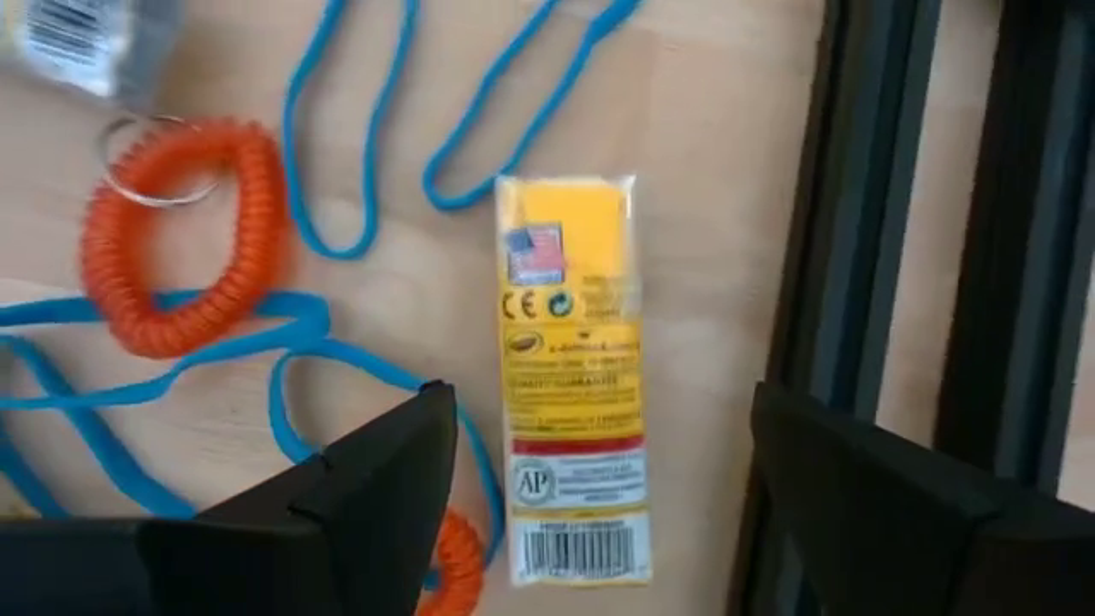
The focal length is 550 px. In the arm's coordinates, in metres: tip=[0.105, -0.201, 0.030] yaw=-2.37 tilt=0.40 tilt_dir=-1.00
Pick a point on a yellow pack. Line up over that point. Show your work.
Yellow pack: pixel (567, 370)
Where the gripper would land: (591, 395)
Gap right in the picture ~ -0.006 m
Gap up in the picture ~ 0.006 m
Picture right, in the arm's axes = (cos(yaw), sin(yaw)) = (cos(-2.37), sin(-2.37)) = (-0.717, -0.697)
Picture up, in the arm's axes = (-sin(yaw), cos(yaw)) = (0.697, -0.717)
Move = gap right * picture right + gap up * picture up = -0.006 * (-0.717, -0.697) + 0.006 * (0.697, -0.717) = (0.008, 0.000) m
New position = tip + move = (0.105, -0.201) + (0.008, 0.000) = (0.113, -0.201) m
Distance to move = sqrt(0.008**2 + 0.000**2) = 0.008 m
Lined up already (within 0.02 m)? 0.008 < 0.02, so yes
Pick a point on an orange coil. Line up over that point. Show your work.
Orange coil: pixel (178, 231)
Where the gripper would land: (591, 395)
Gap right in the picture ~ -0.098 m
Gap up in the picture ~ 0.038 m
Picture right, in the arm's axes = (cos(yaw), sin(yaw)) = (cos(-2.37), sin(-2.37)) = (-0.717, -0.697)
Picture up, in the arm's axes = (-sin(yaw), cos(yaw)) = (0.697, -0.717)
Move = gap right * picture right + gap up * picture up = -0.098 * (-0.717, -0.697) + 0.038 * (0.697, -0.717) = (0.097, 0.041) m
New position = tip + move = (0.105, -0.201) + (0.097, 0.041) = (0.202, -0.160) m
Distance to move = sqrt(0.097**2 + 0.041**2) = 0.105 m
Lined up already (within 0.02 m)? 0.105 >= 0.02, so no
